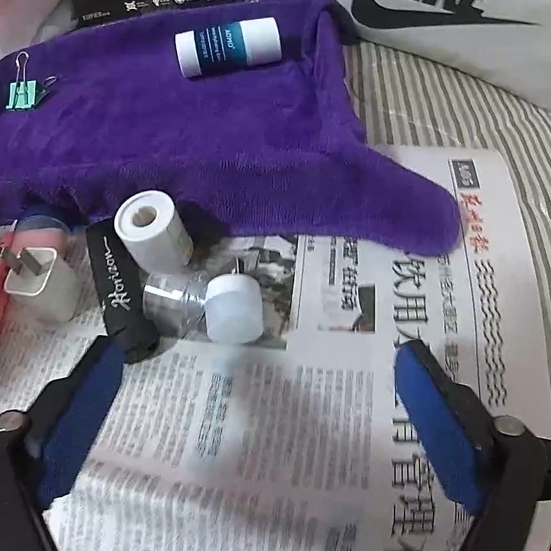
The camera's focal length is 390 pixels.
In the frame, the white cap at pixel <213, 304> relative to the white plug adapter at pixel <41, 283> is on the right.
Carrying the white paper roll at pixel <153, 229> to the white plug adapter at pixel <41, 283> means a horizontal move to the left in the frame.
